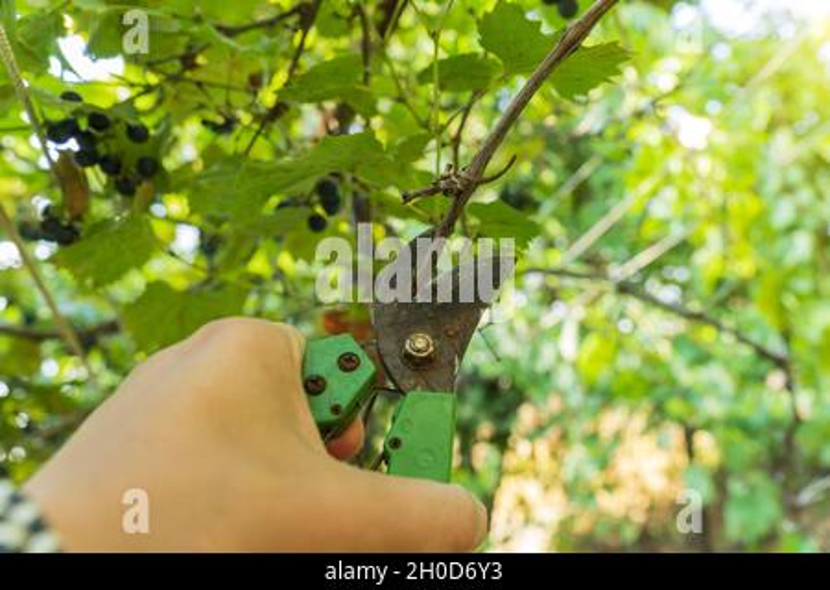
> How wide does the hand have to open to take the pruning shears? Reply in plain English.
I'd put it at 2.1 in.
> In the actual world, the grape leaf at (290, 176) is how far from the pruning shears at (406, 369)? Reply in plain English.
I'd say 5.4 in.
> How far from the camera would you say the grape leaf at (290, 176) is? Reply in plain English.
That's 29.9 in.
